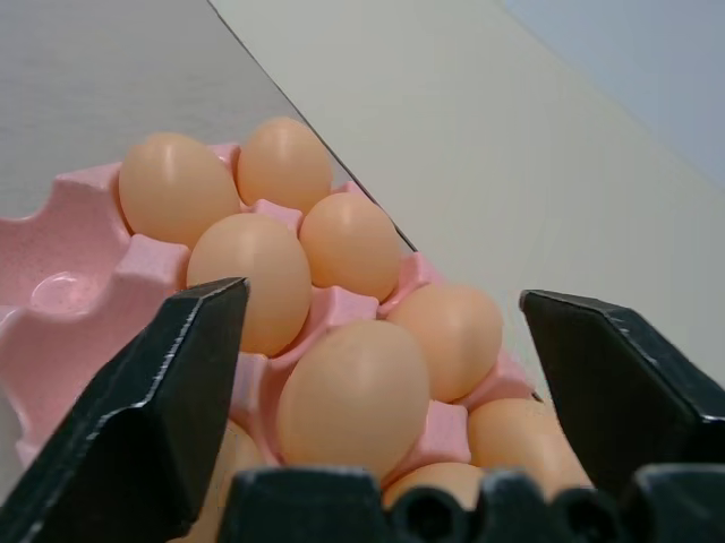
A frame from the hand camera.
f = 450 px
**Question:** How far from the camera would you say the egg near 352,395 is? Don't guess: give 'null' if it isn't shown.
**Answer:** 11.1 centimeters.

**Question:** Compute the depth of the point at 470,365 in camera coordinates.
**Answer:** 14.4 centimeters.

